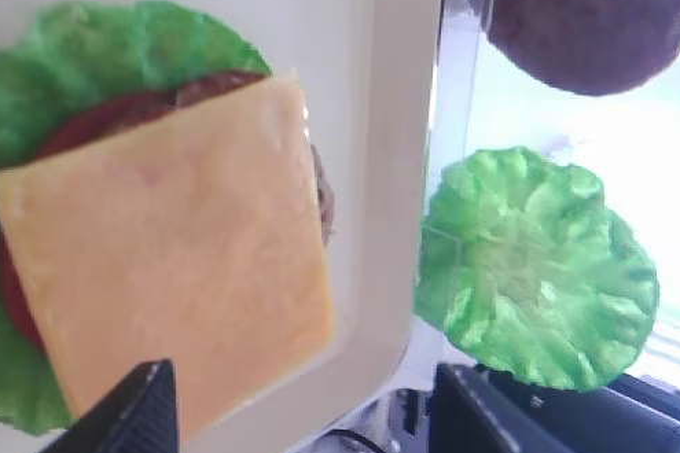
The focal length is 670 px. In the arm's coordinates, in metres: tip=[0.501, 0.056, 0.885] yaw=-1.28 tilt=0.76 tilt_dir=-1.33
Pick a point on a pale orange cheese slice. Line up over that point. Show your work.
Pale orange cheese slice: at (164, 240)
Spot straight below the gripper: (141, 287)
Offset right in the picture ≈ 0.007 m
Offset up in the picture ≈ 0.010 m
Picture right, in the arm's axes = (cos(yaw), sin(yaw)) = (cos(-1.28), sin(-1.28)) = (0.287, -0.958)
Picture up, in the arm's axes = (-sin(yaw), cos(yaw)) = (0.958, 0.287)
Move = offset right * picture right + offset up * picture up = 0.007 * (0.287, -0.958) + 0.010 * (0.958, 0.287) = (0.012, -0.004) m
Target = tip + move = (0.501, 0.056) + (0.012, -0.004) = (0.513, 0.052) m
Distance to move = sqrt(0.012^2 + (-0.004)^2) = 0.013 m
Lined up to begin with (within 0.02 m)? 0.013 < 0.02, so yes
